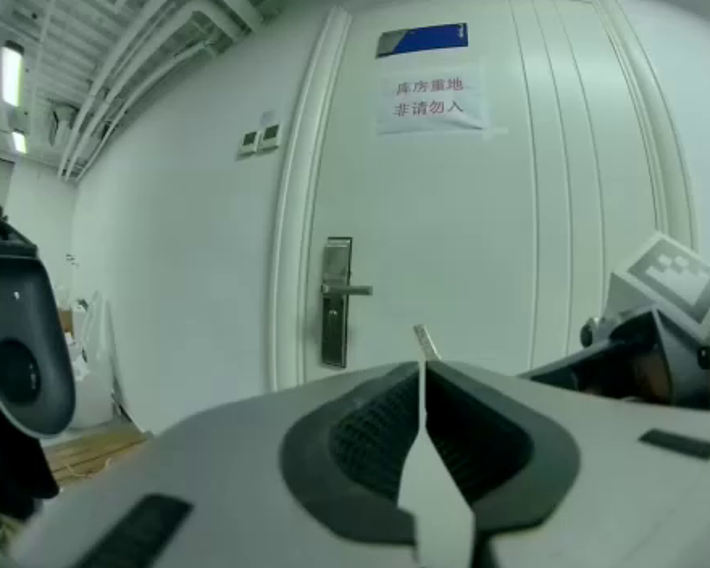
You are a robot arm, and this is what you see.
Input: What's the camera depth reading for the white notice seen at [433, 104]?
Output: 19.0 in.
Input: depth of pixel [257, 258]
Output: 29.4 in.
Input: Compare the depth of pixel [320, 152] and pixel [210, 129]; which is closer to the camera?
Output: Pixel [320, 152].
Input: Am I right that pixel [375, 131] is closer to the camera than pixel [289, 196], or not? Yes or no?
Output: Yes.
Input: How far off is the blue plate seen at [423, 42] from whoever took this picture?
Output: 18.9 in.
